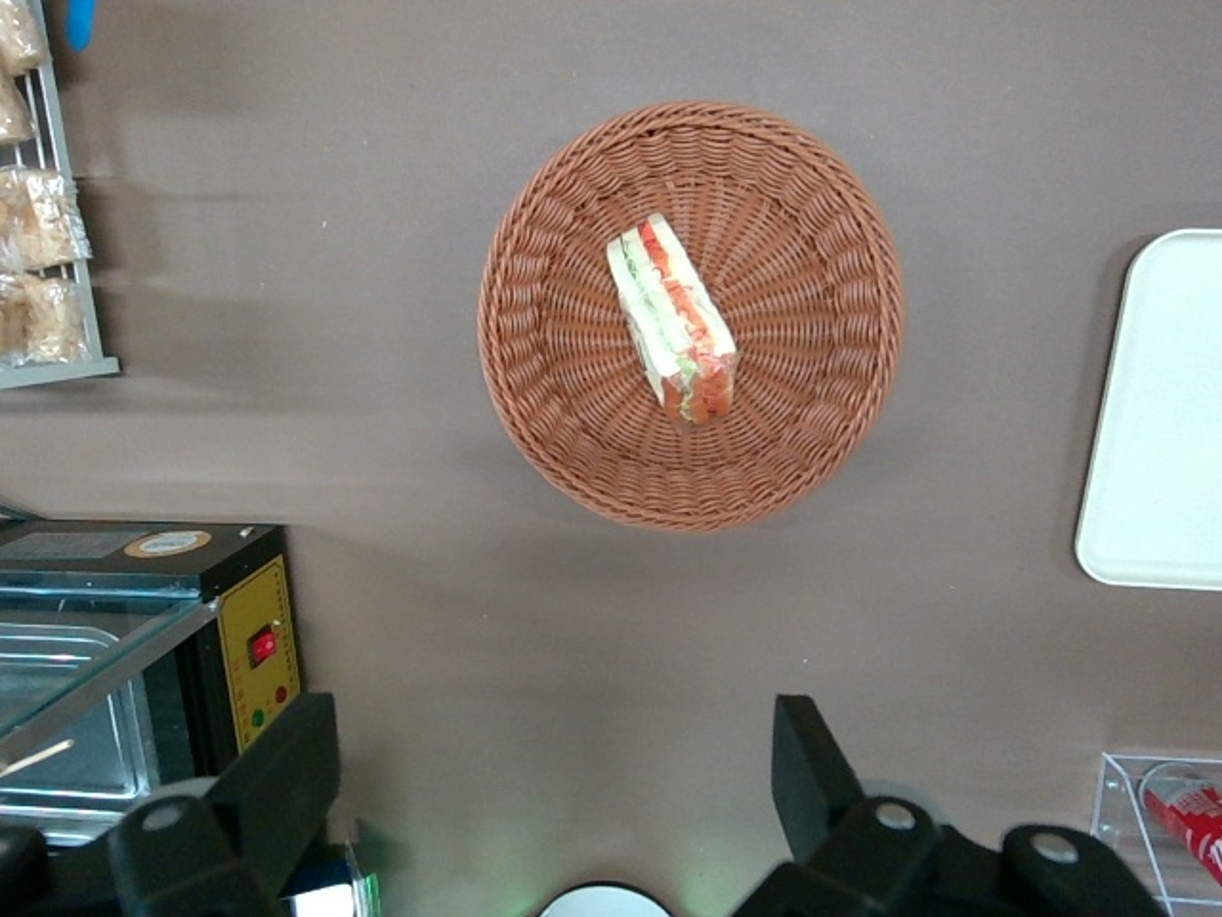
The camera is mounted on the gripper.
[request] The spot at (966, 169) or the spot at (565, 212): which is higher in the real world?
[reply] the spot at (565, 212)
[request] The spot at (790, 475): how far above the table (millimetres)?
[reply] 45 millimetres
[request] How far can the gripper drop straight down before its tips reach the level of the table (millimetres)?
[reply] 435 millimetres
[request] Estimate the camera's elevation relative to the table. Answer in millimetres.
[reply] 579 millimetres
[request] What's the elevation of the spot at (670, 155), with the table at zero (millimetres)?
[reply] 28 millimetres
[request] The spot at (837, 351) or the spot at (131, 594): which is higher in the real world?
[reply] the spot at (131, 594)
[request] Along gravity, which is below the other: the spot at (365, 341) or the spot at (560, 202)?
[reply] the spot at (365, 341)
